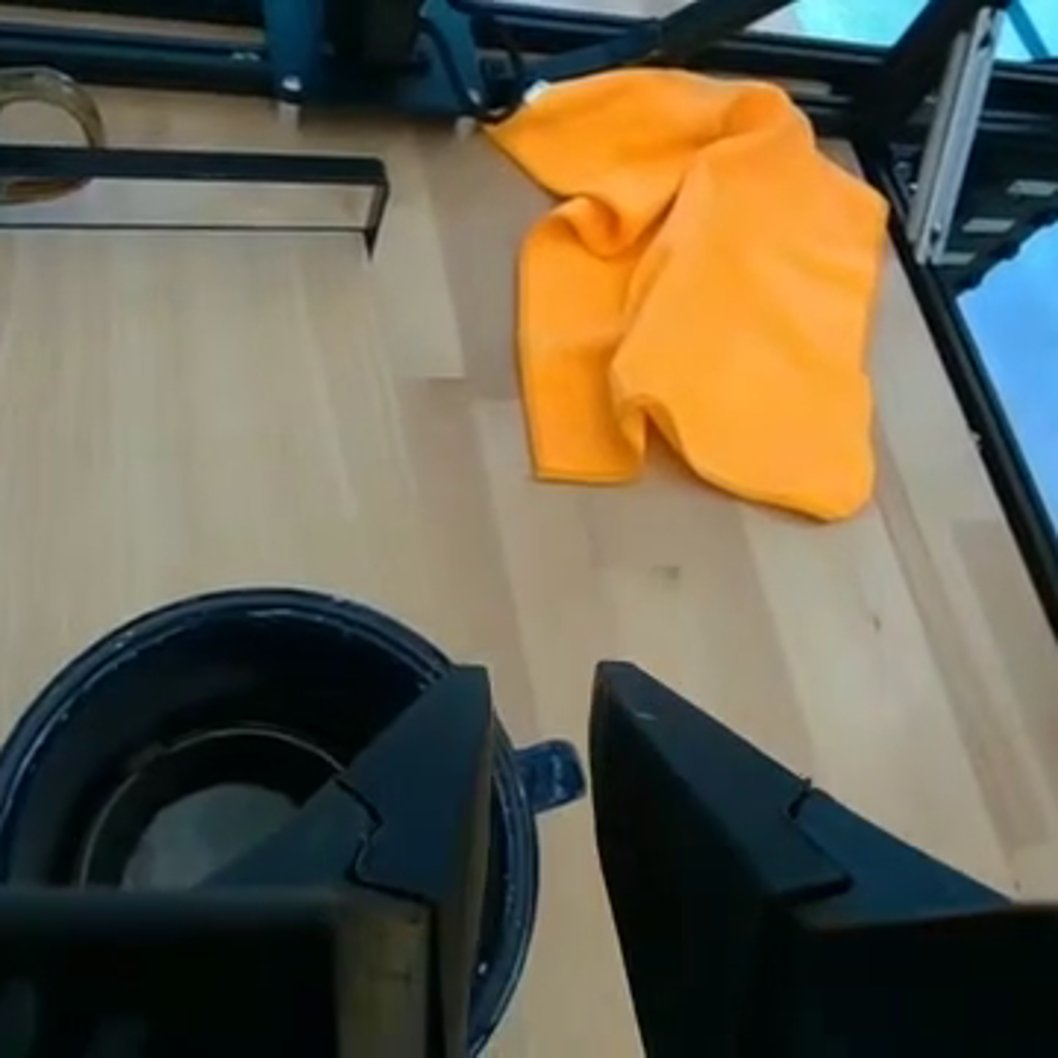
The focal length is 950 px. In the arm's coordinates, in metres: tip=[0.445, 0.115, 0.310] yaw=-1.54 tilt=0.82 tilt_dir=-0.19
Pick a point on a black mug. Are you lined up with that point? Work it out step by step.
Black mug: pixel (198, 780)
Going straight down, the gripper lands at: (302, 909)
Error right in the image ≈ -0.043 m
Error up in the image ≈ 0.024 m
Image right, in the arm's axes = (cos(yaw), sin(yaw)) = (cos(-1.54), sin(-1.54)) = (0.031, -1.000)
Image up, in the arm's axes = (-sin(yaw), cos(yaw)) = (1.000, 0.031)
Move = error right · image right + error up · image up = -0.043 · (0.031, -1.000) + 0.024 · (1.000, 0.031) = (0.023, 0.044) m
New position = tip + move = (0.445, 0.115) + (0.023, 0.044) = (0.468, 0.159) m
Distance to move = √(0.023² + 0.044²) = 0.050 m
Lined up (within 0.02 m)? 0.050 ≥ 0.02, so no
